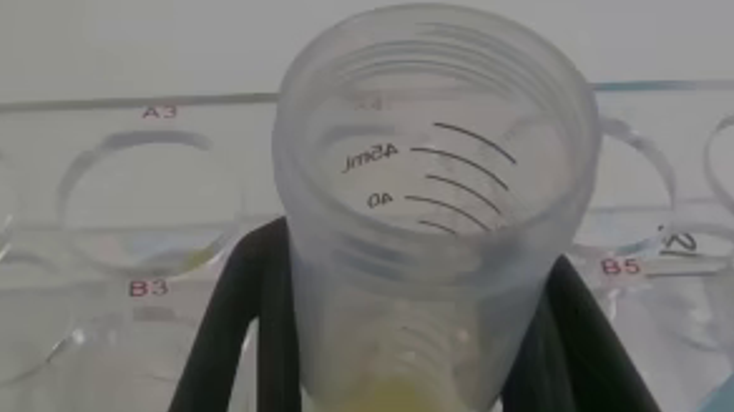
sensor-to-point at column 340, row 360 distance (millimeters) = 104
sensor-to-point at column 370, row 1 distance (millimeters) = 279
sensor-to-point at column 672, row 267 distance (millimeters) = 214
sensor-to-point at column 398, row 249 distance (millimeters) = 88
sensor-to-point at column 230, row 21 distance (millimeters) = 268
